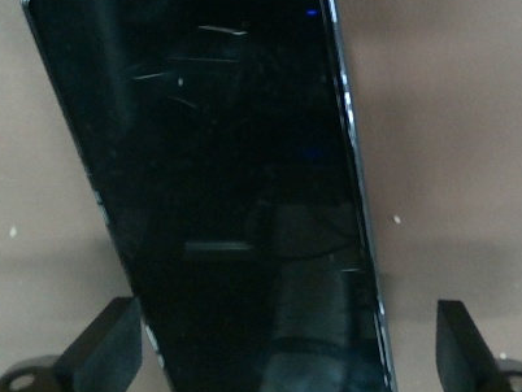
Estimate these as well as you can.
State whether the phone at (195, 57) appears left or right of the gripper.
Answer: Relative to the end effector, the phone falls on the left.
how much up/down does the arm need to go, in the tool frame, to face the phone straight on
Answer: In the tool frame, the up-or-down offset from the tool line to the phone is 8 centimeters up.
